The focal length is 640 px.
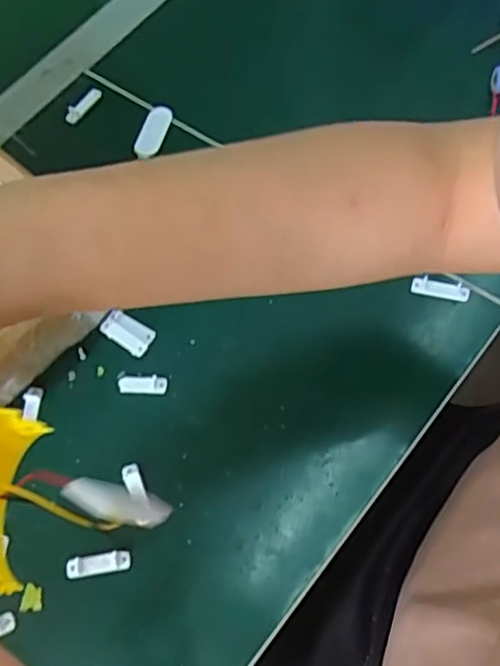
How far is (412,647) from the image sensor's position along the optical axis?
1.253 ft

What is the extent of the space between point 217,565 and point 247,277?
0.190m

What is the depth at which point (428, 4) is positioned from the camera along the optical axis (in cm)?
61.3

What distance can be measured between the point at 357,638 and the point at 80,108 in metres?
0.456

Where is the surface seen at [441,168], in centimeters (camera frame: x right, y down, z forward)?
(8.3, -7.1, 29.3)

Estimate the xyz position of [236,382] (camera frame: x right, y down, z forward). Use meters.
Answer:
(-0.009, 0.033, 0.428)

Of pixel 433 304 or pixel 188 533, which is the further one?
pixel 433 304

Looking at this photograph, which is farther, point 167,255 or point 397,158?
point 397,158

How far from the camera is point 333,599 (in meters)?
0.437

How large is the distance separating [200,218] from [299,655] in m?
0.326

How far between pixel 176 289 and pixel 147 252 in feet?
0.082

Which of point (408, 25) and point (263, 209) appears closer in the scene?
point (263, 209)

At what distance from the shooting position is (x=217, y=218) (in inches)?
9.49

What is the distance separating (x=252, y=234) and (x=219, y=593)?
225 mm

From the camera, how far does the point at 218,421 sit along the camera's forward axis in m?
0.409

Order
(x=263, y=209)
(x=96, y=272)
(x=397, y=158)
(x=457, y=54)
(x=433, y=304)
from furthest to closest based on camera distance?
1. (x=457, y=54)
2. (x=433, y=304)
3. (x=397, y=158)
4. (x=263, y=209)
5. (x=96, y=272)

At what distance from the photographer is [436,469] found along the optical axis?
1.514 ft

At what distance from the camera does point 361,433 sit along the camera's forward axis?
431 millimetres

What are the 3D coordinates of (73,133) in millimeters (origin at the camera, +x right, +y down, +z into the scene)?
(-144, -160, 536)

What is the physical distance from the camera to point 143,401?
0.414 metres

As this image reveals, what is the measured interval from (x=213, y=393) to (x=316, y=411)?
70 mm

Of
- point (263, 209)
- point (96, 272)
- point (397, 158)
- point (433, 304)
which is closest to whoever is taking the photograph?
point (96, 272)

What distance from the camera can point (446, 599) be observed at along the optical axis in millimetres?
377
